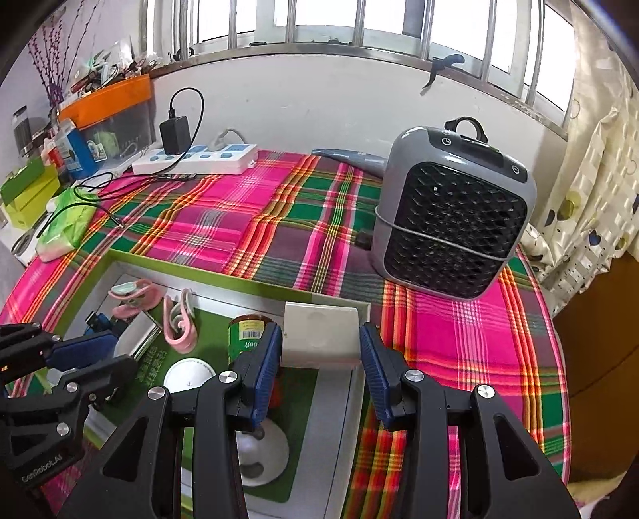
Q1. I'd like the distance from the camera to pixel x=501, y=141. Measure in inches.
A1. That's 15.0 inches.

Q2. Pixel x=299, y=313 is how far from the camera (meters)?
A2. Around 0.121 meters.

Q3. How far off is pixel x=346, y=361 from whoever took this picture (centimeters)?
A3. Close to 11.3 centimeters.

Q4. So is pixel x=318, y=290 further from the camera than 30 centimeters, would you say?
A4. no

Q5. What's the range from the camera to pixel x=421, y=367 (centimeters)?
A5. 15.4 centimeters.

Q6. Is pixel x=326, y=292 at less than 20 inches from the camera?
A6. yes

